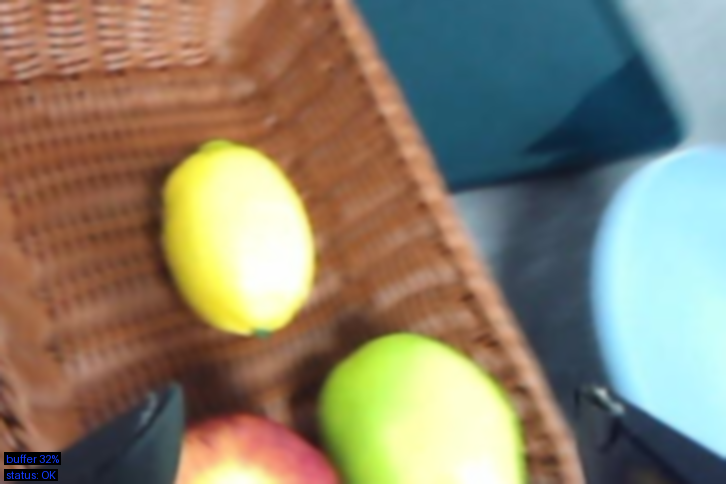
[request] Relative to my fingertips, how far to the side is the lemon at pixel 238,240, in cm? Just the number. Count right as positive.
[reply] -5.3
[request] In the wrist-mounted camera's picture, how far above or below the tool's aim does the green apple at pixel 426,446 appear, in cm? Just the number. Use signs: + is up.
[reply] -8.7
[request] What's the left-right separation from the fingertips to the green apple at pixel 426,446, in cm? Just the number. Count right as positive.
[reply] 1.5
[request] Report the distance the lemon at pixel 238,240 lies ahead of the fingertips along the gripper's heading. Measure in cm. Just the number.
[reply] 16.1
